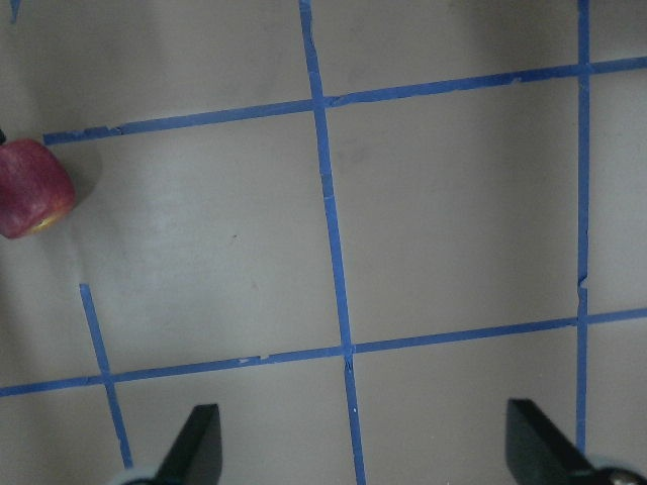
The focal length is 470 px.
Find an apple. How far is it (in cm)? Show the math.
Pixel: (36, 189)
Edge pixels: (37, 142), (37, 230)
Size in pixels = 230 - 142 = 88 px
True size ≈ 7.3 cm
Depth = focal length · true size / size in pixels = 470 · 7.3 / 88 = 39.0 cm
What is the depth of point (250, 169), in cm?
43.0
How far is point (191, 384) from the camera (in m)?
0.482
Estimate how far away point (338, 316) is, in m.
0.467
